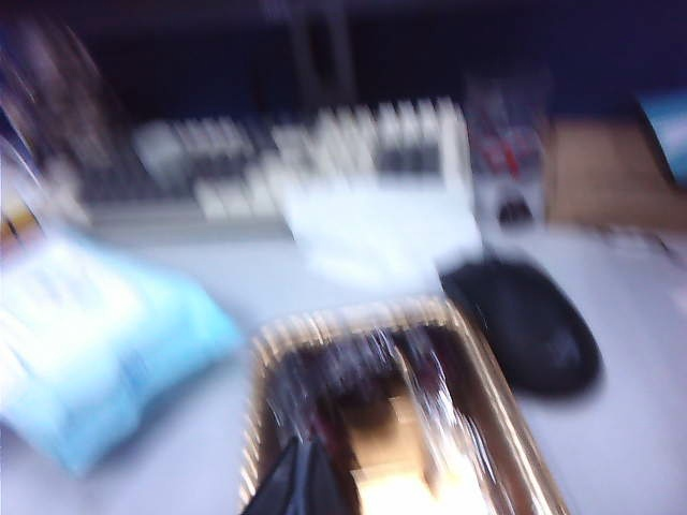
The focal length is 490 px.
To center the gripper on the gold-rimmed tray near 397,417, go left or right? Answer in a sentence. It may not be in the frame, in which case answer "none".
In this image, the gold-rimmed tray near 397,417 sits on the gripper's right.
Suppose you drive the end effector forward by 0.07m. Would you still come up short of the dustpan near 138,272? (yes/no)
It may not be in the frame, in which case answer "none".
none
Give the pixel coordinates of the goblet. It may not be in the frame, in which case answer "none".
none
